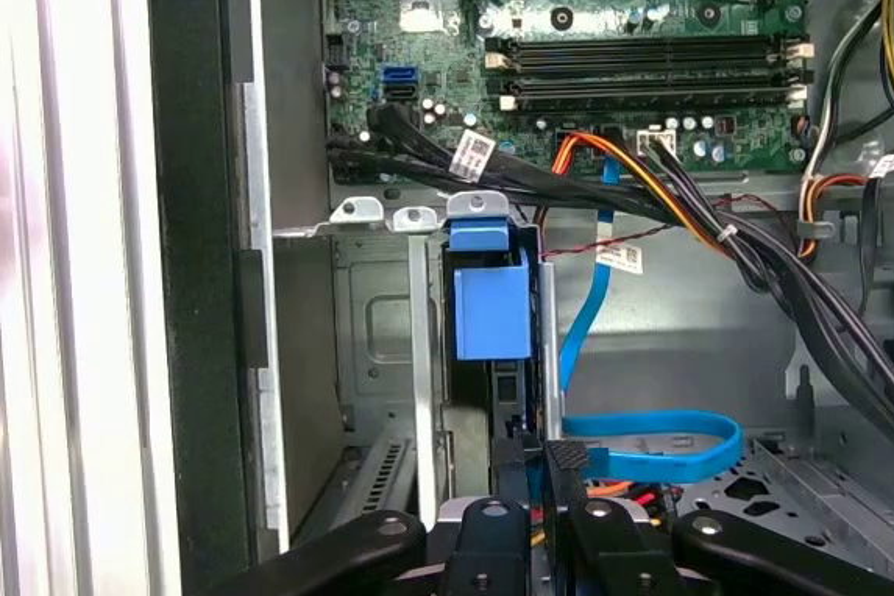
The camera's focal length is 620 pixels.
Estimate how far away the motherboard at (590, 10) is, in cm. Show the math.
Actual size ≈ 24.5 cm
Endpoints: (326, 10), (805, 10)
Size in the image = 805 - 326 = 479 px
Distance = focal length × actual size / size in the image = 620 × 24.5 / 479 = 31.7 cm
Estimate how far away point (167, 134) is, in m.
0.159
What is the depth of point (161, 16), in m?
0.158
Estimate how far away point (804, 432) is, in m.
0.335
